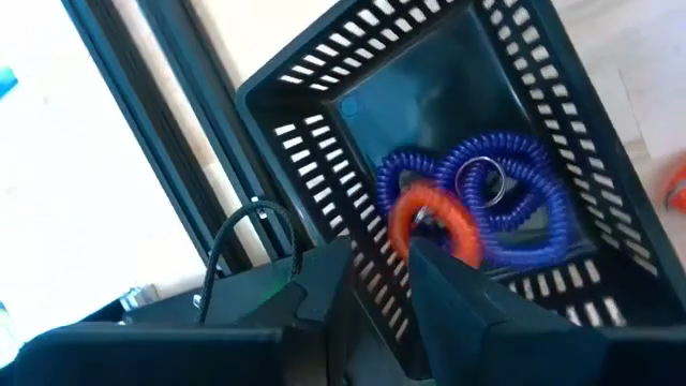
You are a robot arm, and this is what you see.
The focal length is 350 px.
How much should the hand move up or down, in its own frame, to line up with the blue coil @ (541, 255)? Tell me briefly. About 1.8 centimetres down.
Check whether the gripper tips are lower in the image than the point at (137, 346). No.
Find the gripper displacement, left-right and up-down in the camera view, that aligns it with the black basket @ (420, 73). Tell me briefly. The move is 2.6 centimetres right and 5.4 centimetres up.
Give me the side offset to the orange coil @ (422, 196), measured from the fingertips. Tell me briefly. My estimate is 2.5 centimetres right.
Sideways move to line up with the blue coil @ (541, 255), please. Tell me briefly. About 7.2 centimetres right.
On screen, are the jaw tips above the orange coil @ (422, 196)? No.
